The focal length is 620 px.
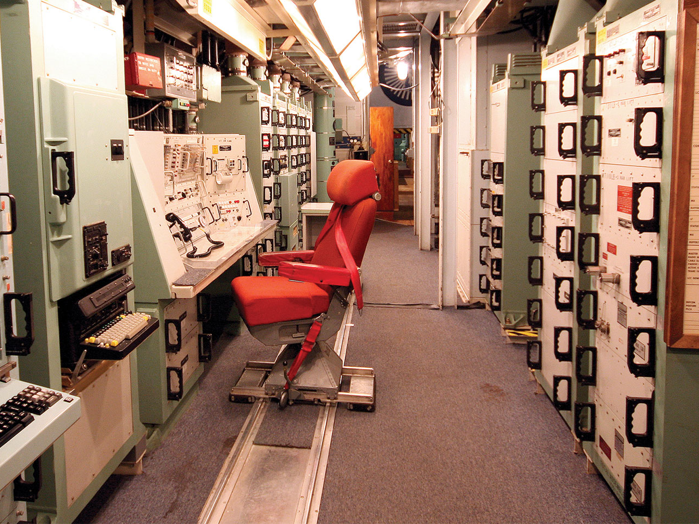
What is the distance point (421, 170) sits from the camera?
8.70m

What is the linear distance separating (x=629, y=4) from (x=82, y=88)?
6.95 ft

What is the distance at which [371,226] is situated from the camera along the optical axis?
362cm

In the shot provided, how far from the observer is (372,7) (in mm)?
2975

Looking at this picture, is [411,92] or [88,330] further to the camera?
[411,92]

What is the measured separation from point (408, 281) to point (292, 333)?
12.0ft

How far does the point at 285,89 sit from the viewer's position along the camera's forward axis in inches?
291

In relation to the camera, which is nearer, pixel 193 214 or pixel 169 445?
pixel 169 445

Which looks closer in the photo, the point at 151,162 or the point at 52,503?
the point at 52,503

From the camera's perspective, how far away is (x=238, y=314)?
505 centimetres

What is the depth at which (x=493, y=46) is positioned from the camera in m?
5.42

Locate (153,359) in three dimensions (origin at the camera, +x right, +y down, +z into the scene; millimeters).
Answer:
(-968, 482, 3033)

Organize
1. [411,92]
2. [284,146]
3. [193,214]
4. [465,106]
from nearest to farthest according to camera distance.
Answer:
[193,214] < [465,106] < [284,146] < [411,92]

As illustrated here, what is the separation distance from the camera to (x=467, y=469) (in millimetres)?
2944

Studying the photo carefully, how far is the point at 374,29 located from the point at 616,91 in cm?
168

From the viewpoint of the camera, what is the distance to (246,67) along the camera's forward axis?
5738mm

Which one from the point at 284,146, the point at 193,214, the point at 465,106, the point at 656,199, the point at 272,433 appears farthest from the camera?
the point at 284,146

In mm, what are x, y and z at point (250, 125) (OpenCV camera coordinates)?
(-920, -1264, 5721)

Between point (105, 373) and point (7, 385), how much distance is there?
79 cm

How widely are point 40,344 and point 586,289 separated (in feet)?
7.37

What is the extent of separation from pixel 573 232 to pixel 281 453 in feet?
5.81

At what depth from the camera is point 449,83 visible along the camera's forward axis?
587cm

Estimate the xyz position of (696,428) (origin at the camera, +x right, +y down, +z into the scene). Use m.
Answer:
(1.13, 0.54, 2.09)
